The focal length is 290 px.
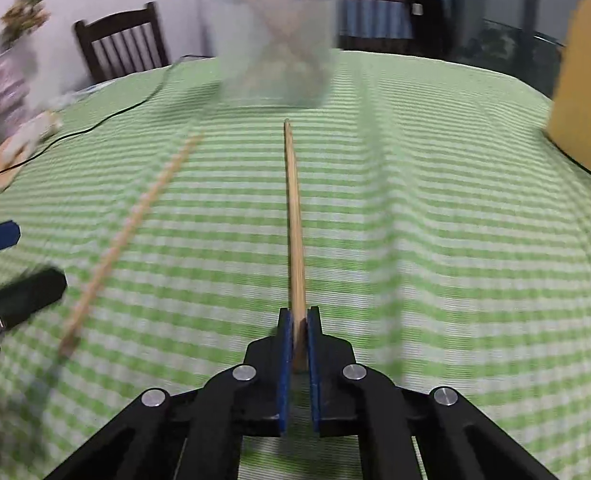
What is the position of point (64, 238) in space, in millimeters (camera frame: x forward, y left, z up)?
(179, 184, 1)

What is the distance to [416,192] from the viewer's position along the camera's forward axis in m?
0.186

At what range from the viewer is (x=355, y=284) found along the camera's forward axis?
142 millimetres

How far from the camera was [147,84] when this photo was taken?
18.79 inches

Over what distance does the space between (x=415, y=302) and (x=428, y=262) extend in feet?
0.103

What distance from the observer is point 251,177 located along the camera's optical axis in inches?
8.29

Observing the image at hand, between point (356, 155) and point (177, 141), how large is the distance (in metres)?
0.174

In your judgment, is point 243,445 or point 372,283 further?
point 372,283

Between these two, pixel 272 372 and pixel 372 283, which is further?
pixel 372 283

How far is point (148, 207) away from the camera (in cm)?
19.4

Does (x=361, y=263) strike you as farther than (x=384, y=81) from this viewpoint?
No

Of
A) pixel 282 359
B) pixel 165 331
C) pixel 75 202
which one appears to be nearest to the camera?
pixel 282 359

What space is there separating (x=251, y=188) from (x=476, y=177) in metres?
0.177

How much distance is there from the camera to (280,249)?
16.1 centimetres

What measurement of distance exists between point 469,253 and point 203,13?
6.121ft

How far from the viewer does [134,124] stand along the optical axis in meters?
0.318

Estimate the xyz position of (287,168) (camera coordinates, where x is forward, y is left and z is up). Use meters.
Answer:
(0.214, 0.006, 0.053)

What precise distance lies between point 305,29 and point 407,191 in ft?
0.653

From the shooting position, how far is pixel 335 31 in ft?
0.801

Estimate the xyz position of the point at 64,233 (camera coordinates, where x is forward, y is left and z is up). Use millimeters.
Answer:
(183, 186, 5)

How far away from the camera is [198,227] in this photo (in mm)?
176

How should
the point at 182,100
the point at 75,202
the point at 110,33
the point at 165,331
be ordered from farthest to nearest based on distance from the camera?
the point at 110,33
the point at 182,100
the point at 75,202
the point at 165,331

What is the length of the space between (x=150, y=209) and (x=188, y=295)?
0.087 m
